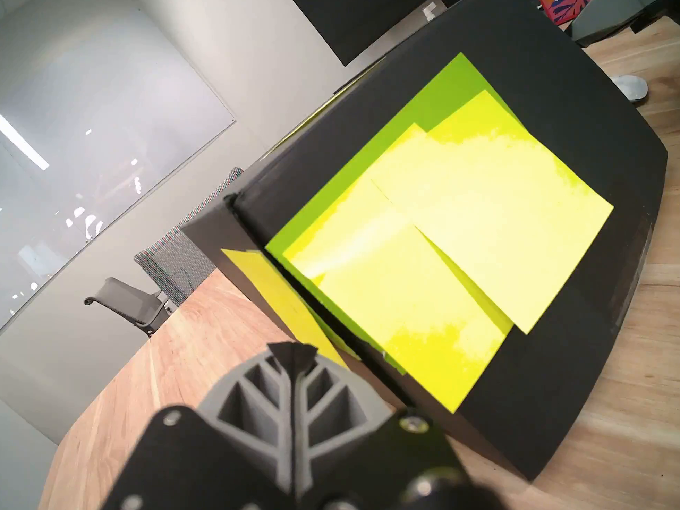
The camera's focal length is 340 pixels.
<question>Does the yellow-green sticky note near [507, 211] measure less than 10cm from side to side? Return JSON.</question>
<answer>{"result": true}</answer>
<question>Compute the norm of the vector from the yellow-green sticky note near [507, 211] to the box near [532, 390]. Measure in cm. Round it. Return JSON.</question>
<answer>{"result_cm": 7}</answer>
